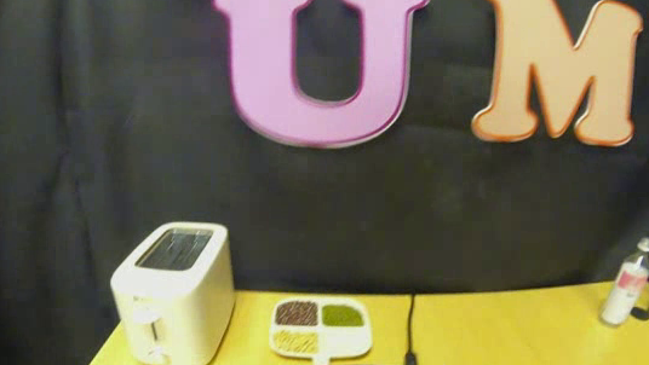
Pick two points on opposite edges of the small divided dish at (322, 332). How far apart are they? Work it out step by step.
Physical size ~ 15.2 cm
Edge pixels: (270, 330), (371, 333)
Size in the image = sqrt((371 - 270)**2 + (333 - 330)**2) = 101 px
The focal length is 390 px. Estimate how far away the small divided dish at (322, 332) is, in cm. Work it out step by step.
Distance = focal length * physical size / size in the image = 390 * 15.2 / 101 = 58.7 cm
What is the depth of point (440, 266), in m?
0.617
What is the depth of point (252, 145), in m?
0.574
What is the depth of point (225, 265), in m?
0.584
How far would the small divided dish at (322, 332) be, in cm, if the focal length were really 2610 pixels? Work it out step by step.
Distance = focal length * physical size / size in the image = 2610 * 15.2 / 101 = 392.8 cm
